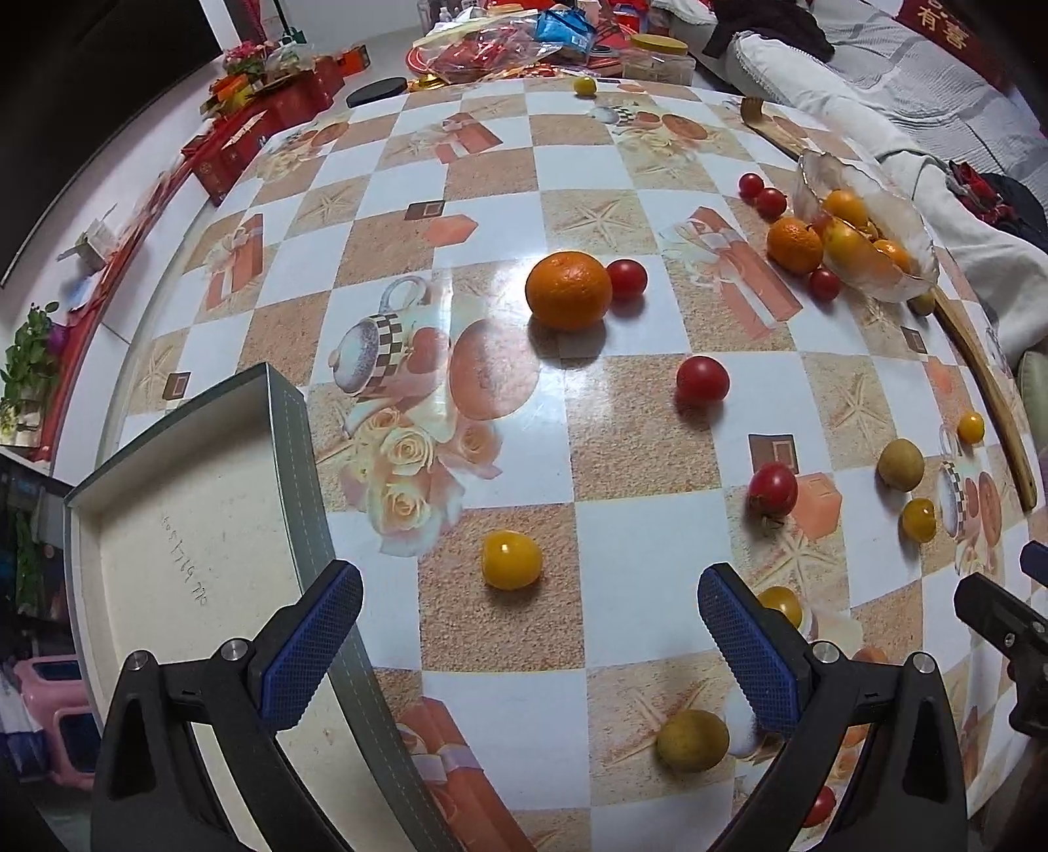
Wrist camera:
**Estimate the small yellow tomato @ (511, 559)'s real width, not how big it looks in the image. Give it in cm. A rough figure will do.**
Probably around 2 centimetres.

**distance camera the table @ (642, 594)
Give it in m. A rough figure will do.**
Close to 0.14 metres.

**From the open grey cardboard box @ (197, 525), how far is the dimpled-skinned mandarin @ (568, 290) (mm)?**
approx 216 millimetres

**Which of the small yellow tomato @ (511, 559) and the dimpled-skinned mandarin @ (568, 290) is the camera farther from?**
The more distant is the dimpled-skinned mandarin.

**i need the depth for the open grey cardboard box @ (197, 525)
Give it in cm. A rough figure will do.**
15 centimetres, roughly.

